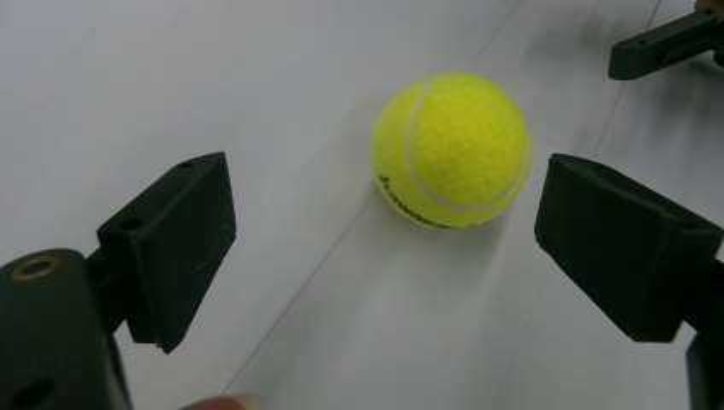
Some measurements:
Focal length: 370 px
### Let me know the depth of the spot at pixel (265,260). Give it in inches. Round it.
Maybe 6 in.

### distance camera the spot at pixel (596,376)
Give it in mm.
About 162 mm from the camera.

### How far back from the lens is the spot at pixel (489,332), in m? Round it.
Its depth is about 0.16 m.

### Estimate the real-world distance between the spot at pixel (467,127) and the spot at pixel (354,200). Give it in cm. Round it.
It's about 7 cm.

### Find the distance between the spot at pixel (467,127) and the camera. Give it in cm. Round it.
Roughly 13 cm.

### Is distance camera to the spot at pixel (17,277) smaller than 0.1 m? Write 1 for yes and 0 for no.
1

